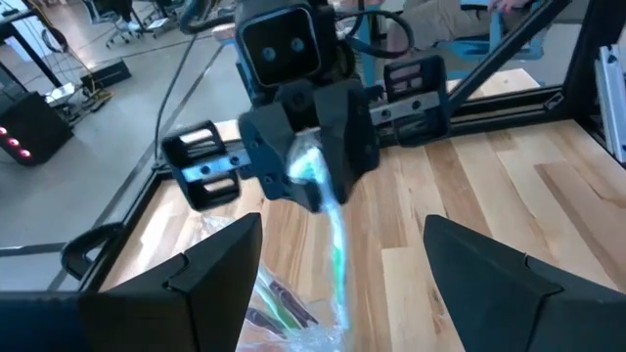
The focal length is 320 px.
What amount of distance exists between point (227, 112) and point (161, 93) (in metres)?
1.321

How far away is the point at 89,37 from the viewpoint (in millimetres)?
4274

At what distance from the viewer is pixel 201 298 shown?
6.3 cm

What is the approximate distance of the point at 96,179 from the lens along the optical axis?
2.507m

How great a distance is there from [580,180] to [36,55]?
463.8 cm

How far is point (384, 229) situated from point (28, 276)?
238.7 centimetres

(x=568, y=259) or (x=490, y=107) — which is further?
(x=490, y=107)

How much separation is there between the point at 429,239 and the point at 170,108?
340.4 centimetres

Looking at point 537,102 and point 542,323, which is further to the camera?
point 537,102

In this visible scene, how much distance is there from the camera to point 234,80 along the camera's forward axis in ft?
10.472

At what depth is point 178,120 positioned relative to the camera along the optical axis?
281.6cm

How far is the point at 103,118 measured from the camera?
340.0 centimetres

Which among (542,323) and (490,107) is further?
(490,107)

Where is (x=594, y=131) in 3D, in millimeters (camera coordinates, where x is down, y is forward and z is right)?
(-69, 457, 408)

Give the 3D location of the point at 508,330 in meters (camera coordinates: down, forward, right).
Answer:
(0.033, 0.067, 0.041)

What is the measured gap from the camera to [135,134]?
115.70 inches

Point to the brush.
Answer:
(335, 230)

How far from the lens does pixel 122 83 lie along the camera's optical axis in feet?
13.206
